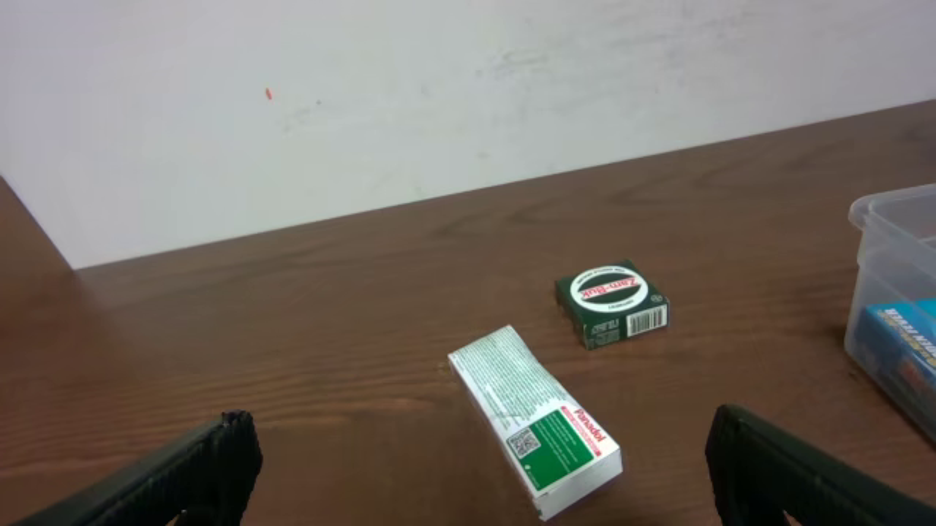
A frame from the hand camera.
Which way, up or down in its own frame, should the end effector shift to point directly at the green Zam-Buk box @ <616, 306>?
down
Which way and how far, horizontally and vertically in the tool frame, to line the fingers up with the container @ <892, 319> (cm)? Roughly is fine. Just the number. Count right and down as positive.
23, 7
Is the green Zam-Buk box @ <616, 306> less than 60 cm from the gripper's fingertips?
yes
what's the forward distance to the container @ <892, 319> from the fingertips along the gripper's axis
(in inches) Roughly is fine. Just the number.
6
